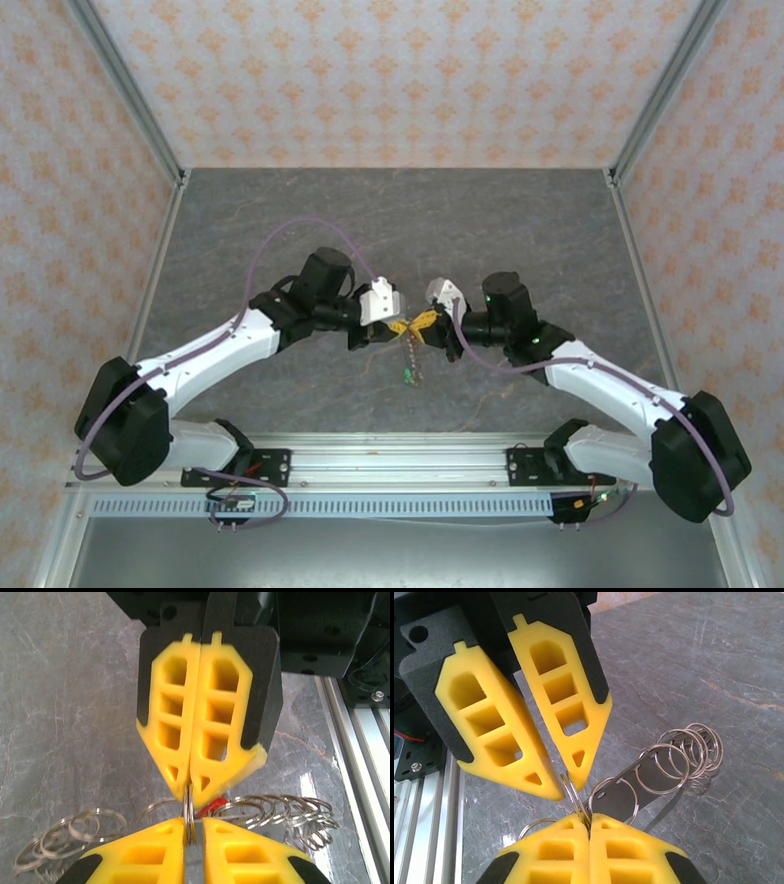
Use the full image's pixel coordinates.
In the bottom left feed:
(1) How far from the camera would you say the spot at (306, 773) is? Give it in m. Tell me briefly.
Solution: Seen from the camera, the spot at (306, 773) lies at a depth of 0.280 meters.
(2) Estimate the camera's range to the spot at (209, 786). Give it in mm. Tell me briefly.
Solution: From where the picture was taken, the spot at (209, 786) is about 93 millimeters away.
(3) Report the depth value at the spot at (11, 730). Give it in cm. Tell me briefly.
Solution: The spot at (11, 730) sits 33.7 centimeters from the camera.
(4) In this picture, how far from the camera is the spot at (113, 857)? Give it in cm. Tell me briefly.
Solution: In camera coordinates, the spot at (113, 857) has a depth of 6.4 centimeters.
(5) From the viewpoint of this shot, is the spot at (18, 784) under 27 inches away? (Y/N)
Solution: Y.
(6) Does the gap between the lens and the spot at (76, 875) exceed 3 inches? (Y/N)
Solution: N.
